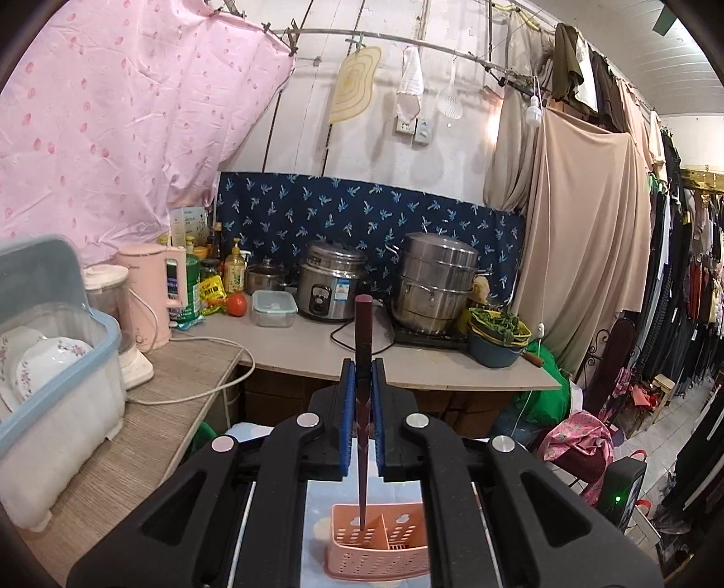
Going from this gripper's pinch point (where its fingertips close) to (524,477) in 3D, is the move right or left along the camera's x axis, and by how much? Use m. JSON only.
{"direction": "right", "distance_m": 0.040}

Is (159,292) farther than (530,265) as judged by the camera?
No

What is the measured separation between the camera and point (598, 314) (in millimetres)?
1040

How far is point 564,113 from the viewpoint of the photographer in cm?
89.0

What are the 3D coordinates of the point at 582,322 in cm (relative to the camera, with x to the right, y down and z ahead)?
(116.1, 15.3, 113.2)

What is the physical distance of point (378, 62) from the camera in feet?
2.645

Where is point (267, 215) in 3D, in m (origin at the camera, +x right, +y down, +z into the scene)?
(-0.421, -0.346, 1.147)

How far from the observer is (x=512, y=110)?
1.023 metres

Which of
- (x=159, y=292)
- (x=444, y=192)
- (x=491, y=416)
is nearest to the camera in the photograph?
(x=159, y=292)

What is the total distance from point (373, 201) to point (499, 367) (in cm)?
82.6

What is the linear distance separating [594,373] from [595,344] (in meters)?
0.162

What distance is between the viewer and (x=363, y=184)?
1116 millimetres

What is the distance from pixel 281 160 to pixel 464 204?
871mm

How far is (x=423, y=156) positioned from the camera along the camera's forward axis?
1206mm

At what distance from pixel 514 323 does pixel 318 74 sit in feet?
4.532

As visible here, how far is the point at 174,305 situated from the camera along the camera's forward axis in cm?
58.8

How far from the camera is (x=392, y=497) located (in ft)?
1.287

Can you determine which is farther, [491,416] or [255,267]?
[255,267]

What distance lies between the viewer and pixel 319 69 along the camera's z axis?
1.025 meters

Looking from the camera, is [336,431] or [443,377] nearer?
[336,431]

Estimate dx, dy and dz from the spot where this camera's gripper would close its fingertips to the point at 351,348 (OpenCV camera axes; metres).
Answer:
(-0.033, 0.130, 0.700)

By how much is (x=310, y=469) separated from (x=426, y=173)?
1362 millimetres

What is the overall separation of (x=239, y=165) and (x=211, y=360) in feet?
3.206

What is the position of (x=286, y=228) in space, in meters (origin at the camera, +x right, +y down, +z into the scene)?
(-0.336, -0.286, 1.175)

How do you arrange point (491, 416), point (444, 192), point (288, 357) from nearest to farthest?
point (288, 357)
point (491, 416)
point (444, 192)

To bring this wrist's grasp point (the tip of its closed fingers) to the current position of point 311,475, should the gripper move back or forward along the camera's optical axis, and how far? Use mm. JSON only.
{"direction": "back", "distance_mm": 67}

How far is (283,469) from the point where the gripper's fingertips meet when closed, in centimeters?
7.9
